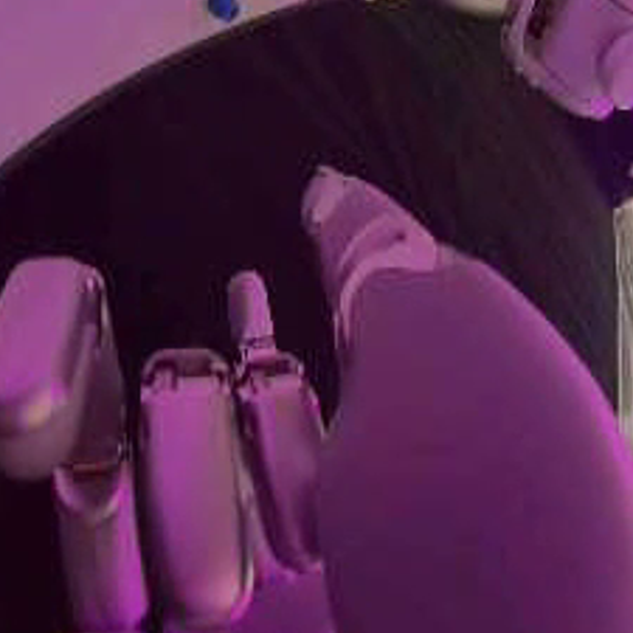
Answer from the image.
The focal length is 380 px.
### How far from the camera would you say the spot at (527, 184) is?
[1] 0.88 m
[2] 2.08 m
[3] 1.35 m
3

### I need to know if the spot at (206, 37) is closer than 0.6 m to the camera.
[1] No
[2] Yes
2

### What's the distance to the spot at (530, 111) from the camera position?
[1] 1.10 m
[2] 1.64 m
2

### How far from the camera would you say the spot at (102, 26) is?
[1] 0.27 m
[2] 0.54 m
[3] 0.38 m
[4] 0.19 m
4

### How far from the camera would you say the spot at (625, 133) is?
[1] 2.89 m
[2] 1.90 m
2

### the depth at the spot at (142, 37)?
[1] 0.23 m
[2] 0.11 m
1

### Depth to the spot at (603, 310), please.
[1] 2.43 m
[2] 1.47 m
2

